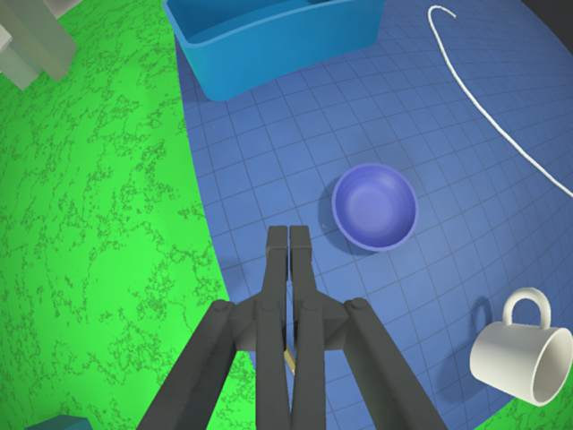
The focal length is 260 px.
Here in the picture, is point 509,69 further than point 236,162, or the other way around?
point 509,69

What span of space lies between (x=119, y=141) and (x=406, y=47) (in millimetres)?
1316

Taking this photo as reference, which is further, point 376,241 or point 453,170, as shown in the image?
point 453,170

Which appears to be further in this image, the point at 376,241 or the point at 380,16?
the point at 380,16

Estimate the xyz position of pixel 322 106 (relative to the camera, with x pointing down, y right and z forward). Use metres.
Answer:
(-0.120, 0.040, 0.263)

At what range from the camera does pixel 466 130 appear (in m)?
0.248

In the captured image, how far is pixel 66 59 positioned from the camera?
1.333m

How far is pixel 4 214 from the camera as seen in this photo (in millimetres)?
1066

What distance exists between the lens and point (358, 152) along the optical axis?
9.70 inches

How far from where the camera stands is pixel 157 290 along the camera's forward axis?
89.0cm

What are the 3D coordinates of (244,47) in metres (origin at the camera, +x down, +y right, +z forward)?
(-0.168, -0.042, 0.215)

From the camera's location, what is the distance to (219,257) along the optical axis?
22.8cm

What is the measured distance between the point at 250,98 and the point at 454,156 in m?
0.243

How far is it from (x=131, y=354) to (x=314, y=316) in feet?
3.754

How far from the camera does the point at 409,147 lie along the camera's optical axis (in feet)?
0.805

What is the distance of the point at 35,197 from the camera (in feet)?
3.488

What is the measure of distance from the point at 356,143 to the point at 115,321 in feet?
3.754
